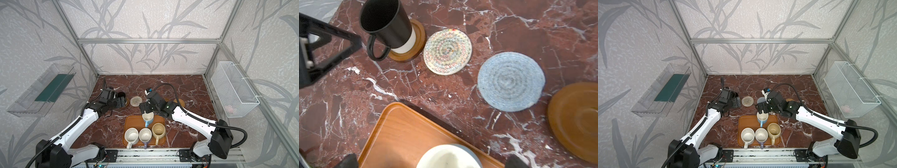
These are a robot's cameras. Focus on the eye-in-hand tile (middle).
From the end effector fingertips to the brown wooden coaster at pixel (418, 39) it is 0.30 metres.
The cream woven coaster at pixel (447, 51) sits 0.26 metres from the gripper's fingertips.
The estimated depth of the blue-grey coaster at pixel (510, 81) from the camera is 0.27 metres.
